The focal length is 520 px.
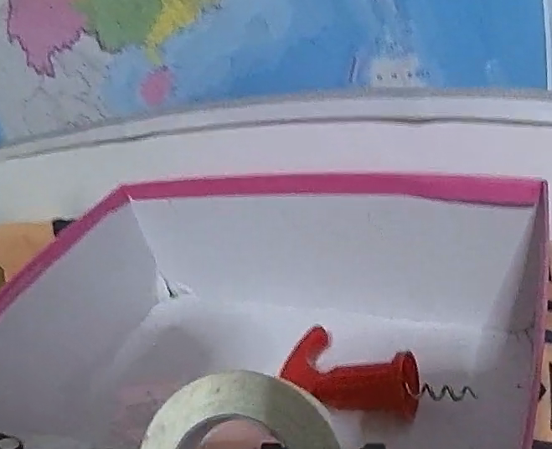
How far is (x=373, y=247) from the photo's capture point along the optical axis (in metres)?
0.30

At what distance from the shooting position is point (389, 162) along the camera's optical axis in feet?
1.06

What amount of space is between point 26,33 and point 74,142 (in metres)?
0.12

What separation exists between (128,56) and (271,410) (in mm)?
341

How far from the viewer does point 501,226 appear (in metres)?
0.26

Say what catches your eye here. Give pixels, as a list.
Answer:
- pink-edged white cardboard box (526, 391)

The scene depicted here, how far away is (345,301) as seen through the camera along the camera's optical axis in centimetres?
33.5

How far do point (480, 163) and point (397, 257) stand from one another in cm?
7.7

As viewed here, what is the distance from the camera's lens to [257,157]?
0.37 metres

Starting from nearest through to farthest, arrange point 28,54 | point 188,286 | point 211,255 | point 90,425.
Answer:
point 90,425
point 211,255
point 188,286
point 28,54

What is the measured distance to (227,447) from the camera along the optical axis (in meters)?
0.23

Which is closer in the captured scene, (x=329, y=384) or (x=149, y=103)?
(x=329, y=384)

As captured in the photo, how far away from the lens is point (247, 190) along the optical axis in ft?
1.07

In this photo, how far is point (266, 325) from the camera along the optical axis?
352 millimetres

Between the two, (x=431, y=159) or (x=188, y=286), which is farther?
(x=188, y=286)

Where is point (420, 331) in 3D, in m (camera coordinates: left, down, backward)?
(-0.090, 0.065, -0.307)

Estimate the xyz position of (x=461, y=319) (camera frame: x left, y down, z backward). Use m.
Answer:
(-0.114, 0.056, -0.299)

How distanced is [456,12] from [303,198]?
142mm
